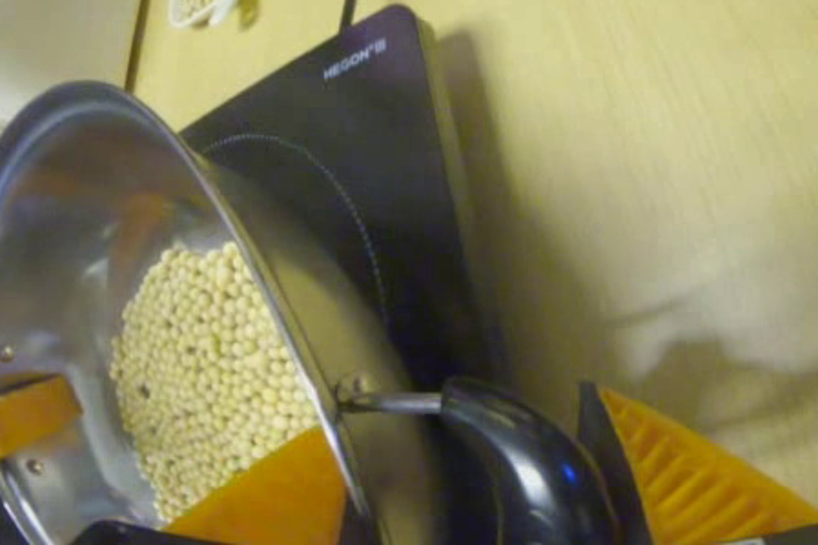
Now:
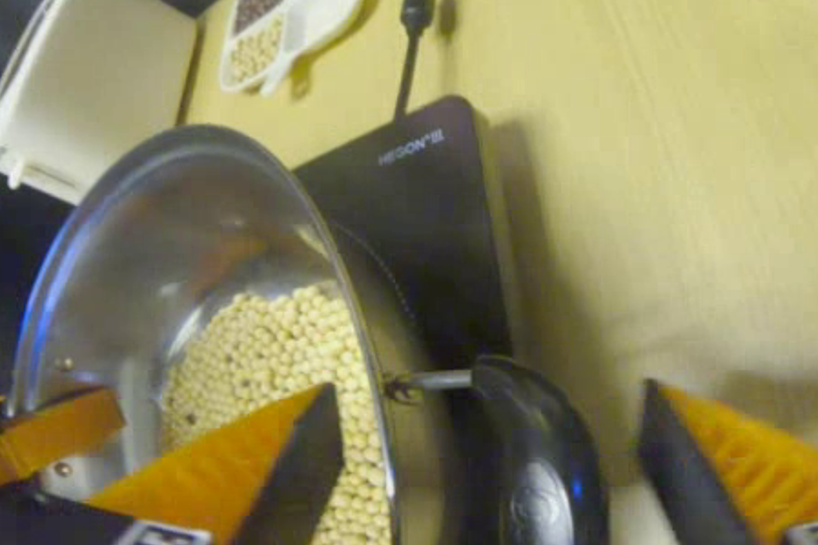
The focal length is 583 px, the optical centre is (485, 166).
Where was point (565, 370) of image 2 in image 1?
[526, 290]
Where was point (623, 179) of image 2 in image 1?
[576, 93]
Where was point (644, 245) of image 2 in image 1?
[599, 159]
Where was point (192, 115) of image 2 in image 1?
[141, 55]
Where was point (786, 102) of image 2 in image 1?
[741, 14]
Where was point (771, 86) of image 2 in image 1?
out of view
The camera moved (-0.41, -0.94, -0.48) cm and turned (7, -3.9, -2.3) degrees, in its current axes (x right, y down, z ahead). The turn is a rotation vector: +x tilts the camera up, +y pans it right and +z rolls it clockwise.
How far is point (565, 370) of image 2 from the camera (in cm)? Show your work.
In image 1: (526, 290)
Lens distortion: too large to triangulate
Depth by eye ≈ 21.8 cm
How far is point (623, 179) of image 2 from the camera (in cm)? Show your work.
In image 1: (576, 93)
Lens distortion: too large to triangulate
Depth by eye ≈ 24.3 cm
